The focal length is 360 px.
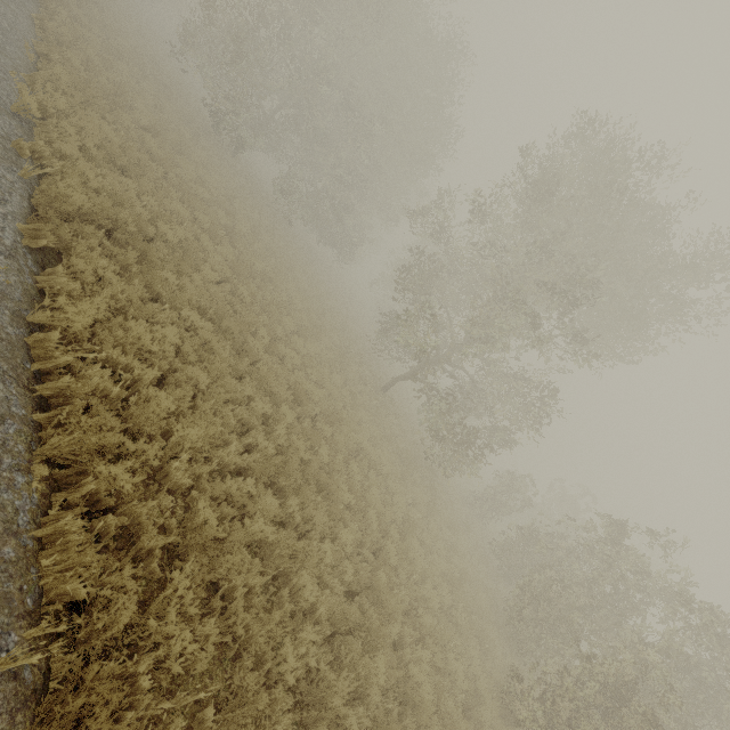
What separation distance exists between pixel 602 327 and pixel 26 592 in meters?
20.1

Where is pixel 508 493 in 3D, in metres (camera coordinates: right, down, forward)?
(8.60, 7.71, 21.94)

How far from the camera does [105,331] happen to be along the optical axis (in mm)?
6023

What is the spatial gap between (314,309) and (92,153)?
11657mm

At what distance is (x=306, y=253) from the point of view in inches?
1123

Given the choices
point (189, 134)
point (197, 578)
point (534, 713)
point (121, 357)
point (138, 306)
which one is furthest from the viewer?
point (189, 134)

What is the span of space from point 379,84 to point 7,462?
103 feet

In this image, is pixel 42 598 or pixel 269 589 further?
pixel 269 589

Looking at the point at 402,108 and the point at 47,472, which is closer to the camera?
the point at 47,472

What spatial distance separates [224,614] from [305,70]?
87.6 ft

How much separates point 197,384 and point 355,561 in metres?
4.83

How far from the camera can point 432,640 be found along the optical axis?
26.3 ft

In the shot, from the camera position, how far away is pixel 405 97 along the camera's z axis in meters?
24.2

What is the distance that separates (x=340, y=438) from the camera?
10664mm

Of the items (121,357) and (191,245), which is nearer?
(121,357)

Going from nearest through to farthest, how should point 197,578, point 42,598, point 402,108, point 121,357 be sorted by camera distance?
1. point 42,598
2. point 197,578
3. point 121,357
4. point 402,108

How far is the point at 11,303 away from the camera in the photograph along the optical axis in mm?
4496

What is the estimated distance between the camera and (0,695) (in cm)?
259

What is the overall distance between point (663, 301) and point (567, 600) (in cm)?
1368

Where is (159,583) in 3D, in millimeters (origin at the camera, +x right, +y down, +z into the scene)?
(-2507, 2660, 4445)

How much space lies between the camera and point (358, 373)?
712 inches

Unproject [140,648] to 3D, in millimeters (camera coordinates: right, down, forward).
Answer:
(-2228, 2818, 3629)

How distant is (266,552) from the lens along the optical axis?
241 inches
